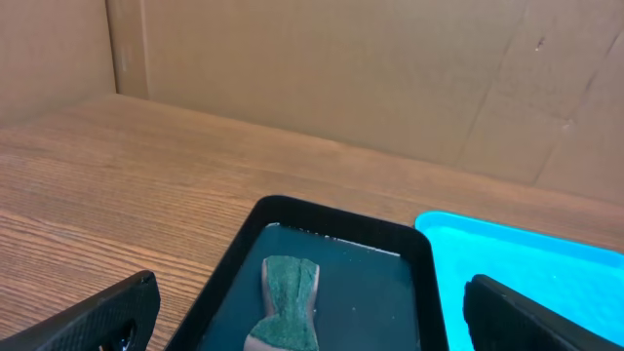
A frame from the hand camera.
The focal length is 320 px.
Along the direction of approach, how far does the sponge lie ahead of the tips? (in centimetres) Answer in a sentence.
In the gripper's forward direction, the gap from the tips to the sponge measures 8.5 centimeters.
Looking at the image, is the blue plate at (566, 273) situated on the gripper's left or right? Answer in a sentence.
Relative to the gripper, the blue plate is on the right.
In camera terms, does the TCP go up or down to point at the sponge? Answer in a sentence.
Judging by the wrist camera, the tool tip reaches alignment with the sponge by moving down.
Along the direction of approach, how far does the blue plate lie ahead of the tips? (in centimetres) Answer in a sentence.
To be level with the blue plate, the gripper must still advance 21.7 centimeters.
Please report the distance between the fingertips and the black tray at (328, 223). (in centimetres) Answer in a sentence.
The distance separating the black tray from the fingertips is 26.4 centimeters.
From the jaws, how far left or right is the sponge? (in centimetres) Answer in a sentence.
The left-right offset of the sponge with respect to the end effector is 2.1 centimeters to the left.
